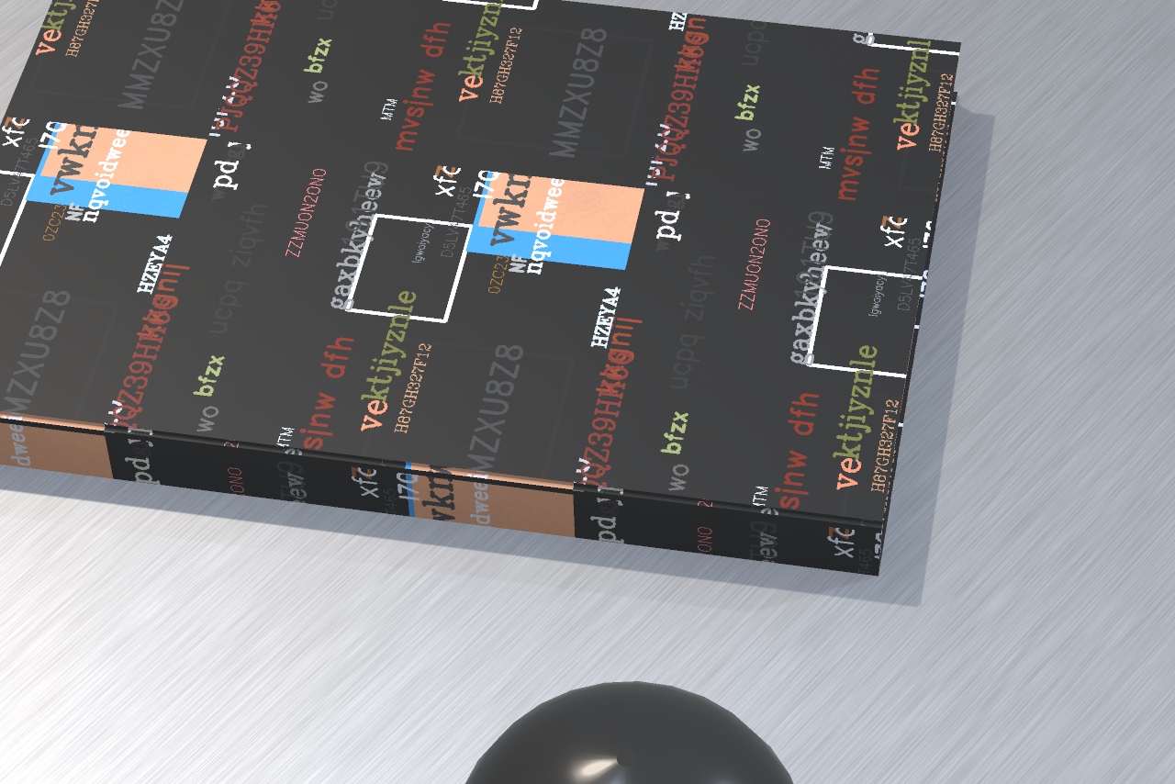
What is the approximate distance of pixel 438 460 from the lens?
2.372 feet

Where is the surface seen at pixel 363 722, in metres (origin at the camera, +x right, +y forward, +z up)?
(-0.045, 0.700, -0.066)

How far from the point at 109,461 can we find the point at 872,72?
195 mm

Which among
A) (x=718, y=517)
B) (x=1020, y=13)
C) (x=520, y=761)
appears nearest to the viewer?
(x=520, y=761)

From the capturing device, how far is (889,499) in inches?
28.86

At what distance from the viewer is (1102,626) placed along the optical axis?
2.333 ft

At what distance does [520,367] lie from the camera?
0.739 m

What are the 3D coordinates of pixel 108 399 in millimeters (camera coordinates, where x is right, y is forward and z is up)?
(-101, 736, -2)

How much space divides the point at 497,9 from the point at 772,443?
14.6 centimetres

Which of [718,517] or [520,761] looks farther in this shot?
[718,517]

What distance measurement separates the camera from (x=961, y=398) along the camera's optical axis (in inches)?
29.63

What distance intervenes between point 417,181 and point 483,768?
18.9 cm

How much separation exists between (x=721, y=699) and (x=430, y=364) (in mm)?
98

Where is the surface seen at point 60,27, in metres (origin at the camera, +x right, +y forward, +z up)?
(-0.122, 0.813, 0.085)

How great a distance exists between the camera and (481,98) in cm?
79.4

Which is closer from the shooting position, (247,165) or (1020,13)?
(247,165)

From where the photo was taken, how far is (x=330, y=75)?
31.49 inches

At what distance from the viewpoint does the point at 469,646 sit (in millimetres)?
712

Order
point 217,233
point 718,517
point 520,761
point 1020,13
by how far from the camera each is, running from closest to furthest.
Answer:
1. point 520,761
2. point 718,517
3. point 217,233
4. point 1020,13

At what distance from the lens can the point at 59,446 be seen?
0.739 metres

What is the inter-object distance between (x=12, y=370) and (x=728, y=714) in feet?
0.638

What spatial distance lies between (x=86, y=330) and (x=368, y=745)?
0.387 ft

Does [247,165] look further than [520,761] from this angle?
Yes
